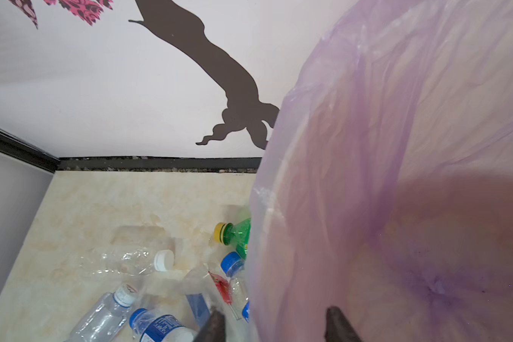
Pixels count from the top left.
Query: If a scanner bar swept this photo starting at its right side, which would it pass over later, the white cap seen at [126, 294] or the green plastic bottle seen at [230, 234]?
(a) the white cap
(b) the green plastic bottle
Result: a
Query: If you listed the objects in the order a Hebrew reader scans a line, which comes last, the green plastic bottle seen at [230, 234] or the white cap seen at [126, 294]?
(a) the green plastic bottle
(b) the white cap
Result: b
